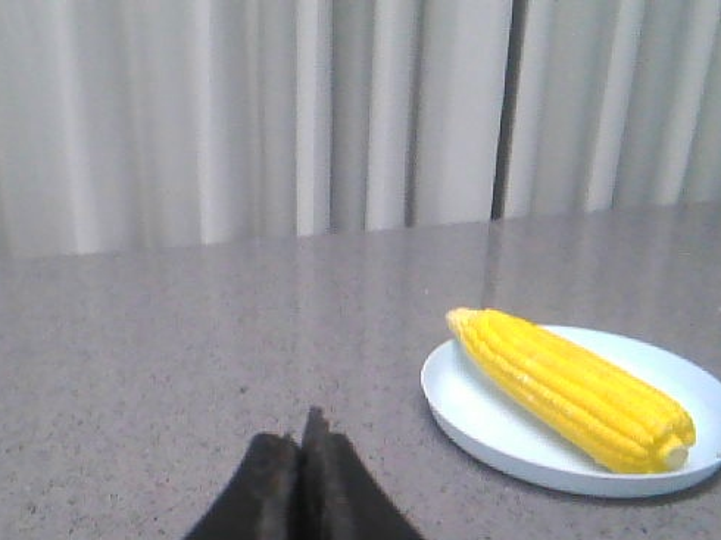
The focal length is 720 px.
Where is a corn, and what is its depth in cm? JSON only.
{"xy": [598, 405], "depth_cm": 38.6}
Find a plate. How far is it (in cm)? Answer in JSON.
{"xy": [480, 418], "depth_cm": 44.0}
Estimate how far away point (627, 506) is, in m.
0.37
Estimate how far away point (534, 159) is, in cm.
87.4
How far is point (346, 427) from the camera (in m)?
0.44
